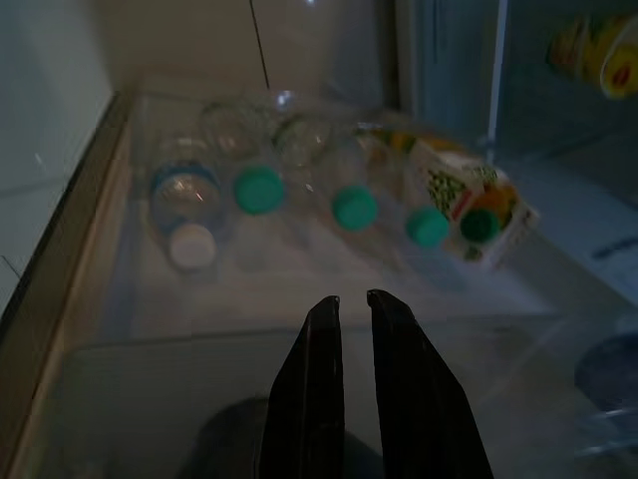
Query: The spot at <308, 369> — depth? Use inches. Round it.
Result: 3 in.
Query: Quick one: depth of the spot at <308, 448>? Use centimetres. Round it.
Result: 6 cm.
